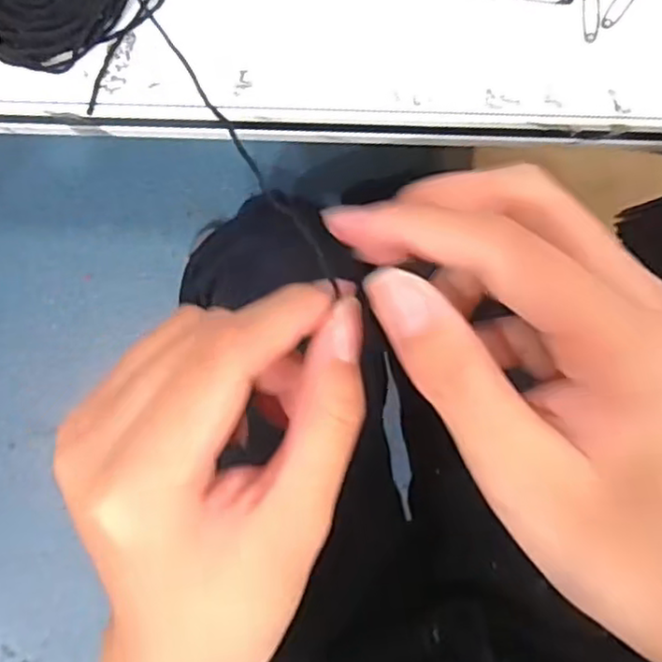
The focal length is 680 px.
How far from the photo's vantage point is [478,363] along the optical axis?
0.167 metres

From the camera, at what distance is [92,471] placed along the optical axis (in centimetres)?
16.1

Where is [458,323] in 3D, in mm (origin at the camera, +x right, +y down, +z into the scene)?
(30, -3, 166)

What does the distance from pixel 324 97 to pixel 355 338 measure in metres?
0.071

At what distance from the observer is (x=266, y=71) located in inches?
7.51

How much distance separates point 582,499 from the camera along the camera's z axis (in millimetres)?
172

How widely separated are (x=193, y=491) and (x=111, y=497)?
18 millimetres

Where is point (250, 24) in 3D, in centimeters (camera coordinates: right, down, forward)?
(-2.5, -9.2, 19.1)

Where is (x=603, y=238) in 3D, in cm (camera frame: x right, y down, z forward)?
(7.0, -2.5, 18.0)

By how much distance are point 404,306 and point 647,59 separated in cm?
10.8

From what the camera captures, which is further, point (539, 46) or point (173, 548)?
point (539, 46)

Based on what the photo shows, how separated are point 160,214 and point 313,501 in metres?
0.814

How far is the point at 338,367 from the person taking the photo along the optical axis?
177mm

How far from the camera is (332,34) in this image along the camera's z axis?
19.3 cm

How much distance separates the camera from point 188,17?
18.7 centimetres

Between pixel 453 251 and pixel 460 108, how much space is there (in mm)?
51

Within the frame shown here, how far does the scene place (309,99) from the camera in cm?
19.2

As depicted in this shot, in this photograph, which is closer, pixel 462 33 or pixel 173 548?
pixel 173 548

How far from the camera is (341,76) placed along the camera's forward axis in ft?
0.630

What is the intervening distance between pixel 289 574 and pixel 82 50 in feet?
0.508
